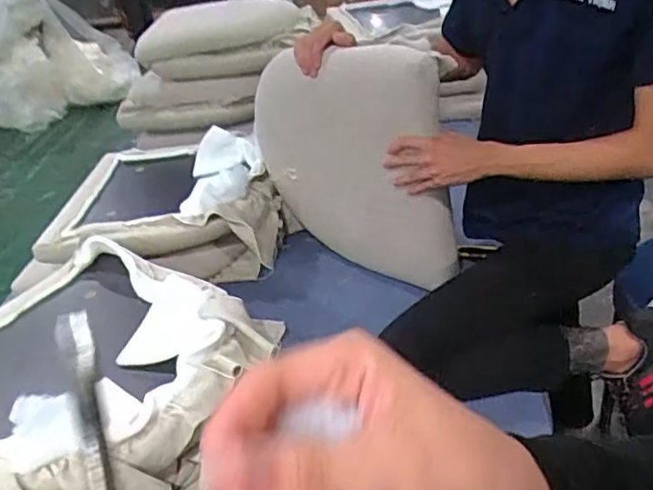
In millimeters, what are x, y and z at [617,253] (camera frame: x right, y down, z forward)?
(459, 13, 938)

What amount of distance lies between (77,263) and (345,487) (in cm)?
106.3

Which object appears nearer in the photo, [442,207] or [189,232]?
[442,207]

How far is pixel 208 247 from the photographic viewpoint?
1.28 m

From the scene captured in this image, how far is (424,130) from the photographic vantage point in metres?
0.99

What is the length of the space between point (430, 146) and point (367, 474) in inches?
29.67

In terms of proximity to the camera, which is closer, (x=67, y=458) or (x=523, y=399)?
(x=67, y=458)

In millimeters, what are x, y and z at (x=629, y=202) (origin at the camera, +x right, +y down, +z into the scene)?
(449, -63, 882)

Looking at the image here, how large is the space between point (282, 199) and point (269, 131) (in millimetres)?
180

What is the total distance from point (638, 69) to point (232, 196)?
776 millimetres

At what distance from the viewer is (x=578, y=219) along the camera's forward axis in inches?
35.65

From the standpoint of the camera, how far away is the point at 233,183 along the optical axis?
1.24 meters

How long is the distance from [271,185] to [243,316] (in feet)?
1.38

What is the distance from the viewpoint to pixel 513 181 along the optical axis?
0.91 meters

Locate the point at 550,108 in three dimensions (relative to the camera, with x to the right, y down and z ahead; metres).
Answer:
(0.358, -0.218, 0.959)

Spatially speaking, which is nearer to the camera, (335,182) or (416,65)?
(416,65)

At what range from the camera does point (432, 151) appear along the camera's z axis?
0.92 meters

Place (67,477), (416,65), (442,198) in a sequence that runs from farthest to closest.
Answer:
(442,198) > (416,65) > (67,477)

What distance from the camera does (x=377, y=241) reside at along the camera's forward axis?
111.4 centimetres

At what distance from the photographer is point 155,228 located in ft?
4.13

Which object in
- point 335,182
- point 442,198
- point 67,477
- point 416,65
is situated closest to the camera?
point 67,477

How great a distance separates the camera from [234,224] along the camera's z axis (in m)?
1.24

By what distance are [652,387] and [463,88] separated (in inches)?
37.45
